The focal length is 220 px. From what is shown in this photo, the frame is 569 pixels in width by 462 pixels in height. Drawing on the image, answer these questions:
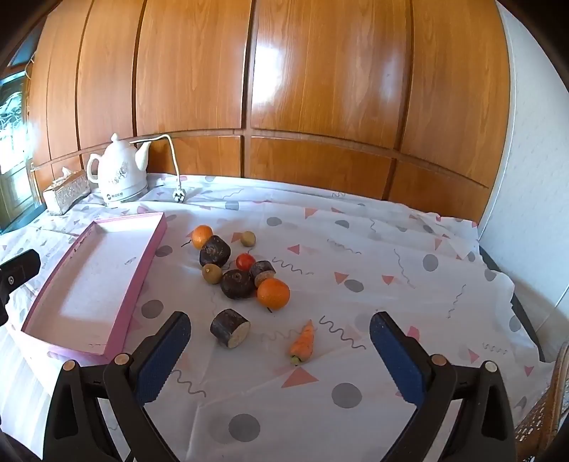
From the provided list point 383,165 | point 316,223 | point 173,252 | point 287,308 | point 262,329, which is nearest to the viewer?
point 262,329

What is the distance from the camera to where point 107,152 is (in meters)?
0.414

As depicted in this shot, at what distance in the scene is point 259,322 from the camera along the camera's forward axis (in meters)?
0.246

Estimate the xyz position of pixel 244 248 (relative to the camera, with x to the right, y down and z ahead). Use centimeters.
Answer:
(-6.0, 0.0, 36.6)

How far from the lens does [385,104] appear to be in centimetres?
39.7

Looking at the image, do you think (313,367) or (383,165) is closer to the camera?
(313,367)

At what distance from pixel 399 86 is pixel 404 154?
0.604 ft

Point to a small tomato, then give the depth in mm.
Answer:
[244,261], 304 mm

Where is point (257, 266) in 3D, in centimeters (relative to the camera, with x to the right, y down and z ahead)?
(-2.9, 2.3, 28.6)

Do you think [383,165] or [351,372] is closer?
[351,372]

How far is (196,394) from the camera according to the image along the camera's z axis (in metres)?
0.161

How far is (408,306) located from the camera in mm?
277

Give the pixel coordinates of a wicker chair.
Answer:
(548, 416)

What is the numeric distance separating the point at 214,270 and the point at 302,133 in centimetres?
40.1

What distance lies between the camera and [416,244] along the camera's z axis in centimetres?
39.7

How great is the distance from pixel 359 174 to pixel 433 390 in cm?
54.9

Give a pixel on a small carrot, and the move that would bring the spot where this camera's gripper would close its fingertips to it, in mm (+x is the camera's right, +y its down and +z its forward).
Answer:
(303,341), offset (24, 61, 84)

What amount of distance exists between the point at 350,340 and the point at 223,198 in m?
0.422

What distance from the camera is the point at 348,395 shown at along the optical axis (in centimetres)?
17.3

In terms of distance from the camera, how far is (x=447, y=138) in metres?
0.397
